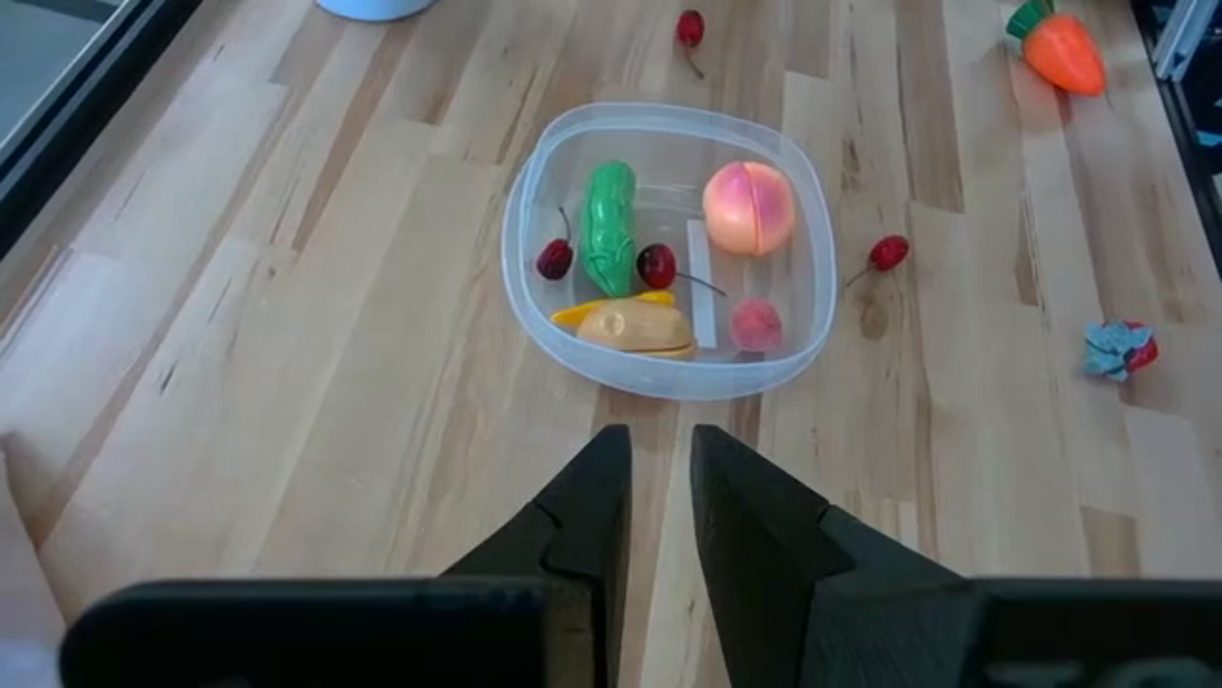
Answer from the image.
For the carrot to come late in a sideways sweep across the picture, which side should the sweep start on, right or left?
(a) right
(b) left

b

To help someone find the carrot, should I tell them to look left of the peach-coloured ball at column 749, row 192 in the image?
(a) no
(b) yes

a

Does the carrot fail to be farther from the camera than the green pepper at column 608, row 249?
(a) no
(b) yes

a

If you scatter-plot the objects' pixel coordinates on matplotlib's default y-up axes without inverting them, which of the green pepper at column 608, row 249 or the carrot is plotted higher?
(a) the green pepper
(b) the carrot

a

